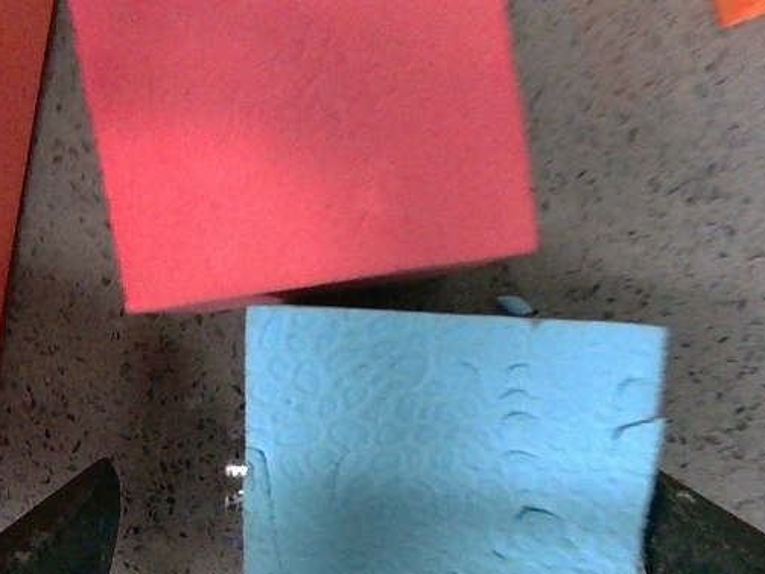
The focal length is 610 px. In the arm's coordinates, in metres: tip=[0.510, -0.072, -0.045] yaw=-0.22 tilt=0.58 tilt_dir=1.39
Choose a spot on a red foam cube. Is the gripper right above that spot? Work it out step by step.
Red foam cube: pixel (291, 145)
Spot straight below the gripper: (373, 484)
Gap right in the image ≈ -0.015 m
Gap up in the image ≈ 0.047 m
Image right, in the arm's axes = (cos(yaw), sin(yaw)) = (cos(-0.22), sin(-0.22)) = (0.976, -0.218)
Image up, in the arm's axes = (-sin(yaw), cos(yaw)) = (0.218, 0.976)
Move = gap right × image right + gap up × image up = -0.015 × (0.976, -0.218) + 0.047 × (0.218, 0.976) = (-0.004, 0.049) m
Goal = tip + move = (0.510, -0.072) + (-0.004, 0.049) = (0.506, -0.023) m
Length of the move = √((-0.004)² + 0.049²) = 0.049 m
Lined up (within 0.02 m)? 0.049 ≥ 0.02, so no
